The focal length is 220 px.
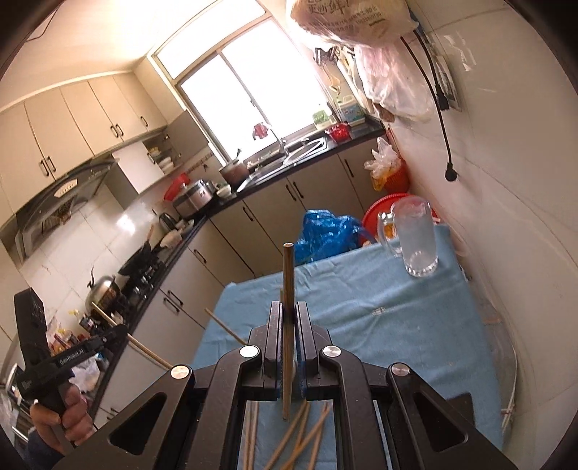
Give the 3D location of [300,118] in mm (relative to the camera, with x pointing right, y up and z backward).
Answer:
(130, 1122, -1663)

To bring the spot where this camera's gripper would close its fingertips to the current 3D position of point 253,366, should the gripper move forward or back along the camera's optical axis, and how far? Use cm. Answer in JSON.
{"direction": "back", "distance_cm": 5.5}

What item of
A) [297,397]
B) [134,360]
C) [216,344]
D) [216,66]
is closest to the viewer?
[297,397]

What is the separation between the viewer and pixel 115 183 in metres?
1.330

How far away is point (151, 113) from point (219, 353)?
2.134 m

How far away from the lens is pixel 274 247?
1.783 metres

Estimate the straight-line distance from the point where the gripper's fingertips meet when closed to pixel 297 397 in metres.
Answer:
0.319

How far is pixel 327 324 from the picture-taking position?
447 mm

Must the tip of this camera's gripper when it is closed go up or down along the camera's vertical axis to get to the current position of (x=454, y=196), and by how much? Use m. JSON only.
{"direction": "up", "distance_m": 0.197}

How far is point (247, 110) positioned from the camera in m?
1.676

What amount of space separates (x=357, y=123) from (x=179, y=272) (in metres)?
1.630

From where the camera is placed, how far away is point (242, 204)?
1.569m

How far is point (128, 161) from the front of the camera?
132.1cm

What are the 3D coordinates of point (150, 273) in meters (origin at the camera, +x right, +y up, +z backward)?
(-0.880, -0.156, -1.260)

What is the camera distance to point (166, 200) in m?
1.890

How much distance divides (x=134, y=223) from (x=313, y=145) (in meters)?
1.596

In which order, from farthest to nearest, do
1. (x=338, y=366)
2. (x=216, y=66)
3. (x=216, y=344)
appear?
(x=216, y=66) → (x=216, y=344) → (x=338, y=366)

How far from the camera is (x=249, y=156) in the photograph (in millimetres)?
1957

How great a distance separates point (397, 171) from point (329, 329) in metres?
0.940

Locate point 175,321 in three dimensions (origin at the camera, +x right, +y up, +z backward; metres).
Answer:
(-0.643, -0.422, -1.136)

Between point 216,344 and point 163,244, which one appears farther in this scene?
point 163,244

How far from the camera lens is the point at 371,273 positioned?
490 mm

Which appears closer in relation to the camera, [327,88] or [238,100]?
[327,88]

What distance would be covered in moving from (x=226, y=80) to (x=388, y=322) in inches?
83.73

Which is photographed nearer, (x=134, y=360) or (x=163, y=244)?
(x=134, y=360)

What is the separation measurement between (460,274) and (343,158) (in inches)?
43.13

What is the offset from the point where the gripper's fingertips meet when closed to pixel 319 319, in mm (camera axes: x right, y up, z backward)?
(76, -117, -336)
